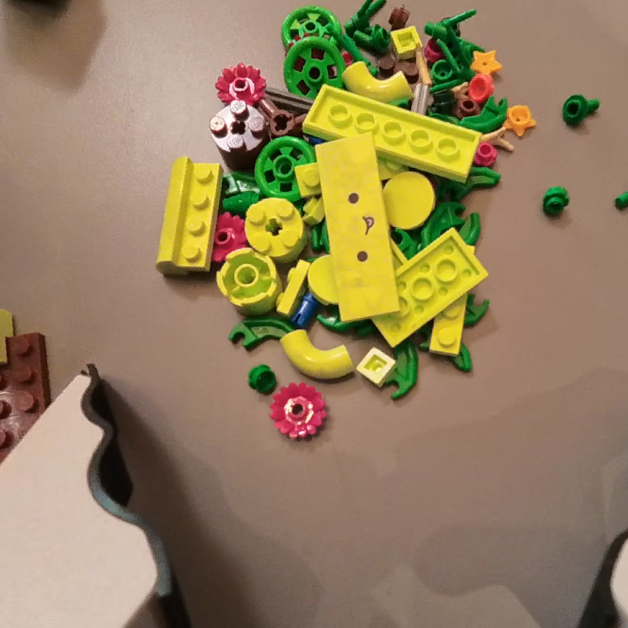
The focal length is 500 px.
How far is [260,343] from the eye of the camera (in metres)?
0.147

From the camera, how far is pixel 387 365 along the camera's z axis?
0.439ft

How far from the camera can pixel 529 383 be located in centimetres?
13.3

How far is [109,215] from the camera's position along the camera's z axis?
0.168 meters

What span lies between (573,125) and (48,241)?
0.163 m

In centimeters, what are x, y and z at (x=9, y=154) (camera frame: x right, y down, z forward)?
(-8.9, -4.5, 17.9)

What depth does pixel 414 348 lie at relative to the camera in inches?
5.46

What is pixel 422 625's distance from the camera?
11.5 cm

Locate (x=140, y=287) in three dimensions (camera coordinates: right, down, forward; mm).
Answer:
(-48, -6, 159)

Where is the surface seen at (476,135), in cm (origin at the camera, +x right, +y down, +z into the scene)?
(4.7, -4.8, 14.4)

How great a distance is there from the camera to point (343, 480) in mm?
131

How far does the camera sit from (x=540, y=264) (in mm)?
144

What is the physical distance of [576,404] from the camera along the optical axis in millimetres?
129
